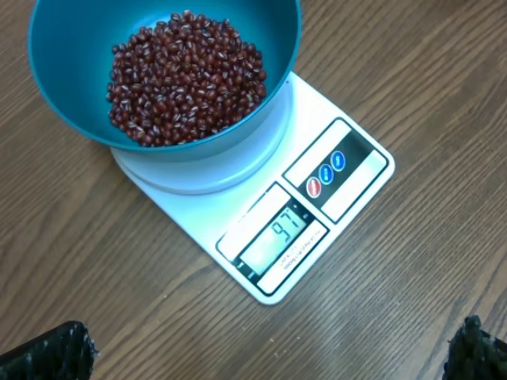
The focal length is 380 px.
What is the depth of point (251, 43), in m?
0.288
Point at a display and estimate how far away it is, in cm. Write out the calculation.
Pixel: (278, 234)
Edge pixels: (249, 267), (296, 214)
Apparent span = sqrt((296 - 249)**2 + (267 - 214)**2) = 71 px
Real span ~ 5.2 cm
Depth = focal length * real span / apparent span = 380 * 5.2 / 71 = 27.8 cm
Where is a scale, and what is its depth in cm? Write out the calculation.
Pixel: (265, 201)
Edge pixels: (187, 234), (320, 95)
Apparent span = sqrt((320 - 187)**2 + (234 - 95)**2) = 192 px
Real span ~ 14.9 cm
Depth = focal length * real span / apparent span = 380 * 14.9 / 192 = 29.5 cm
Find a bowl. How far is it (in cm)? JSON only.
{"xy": [77, 28], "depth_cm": 26.0}
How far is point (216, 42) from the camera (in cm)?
28.0
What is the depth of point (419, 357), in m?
0.273
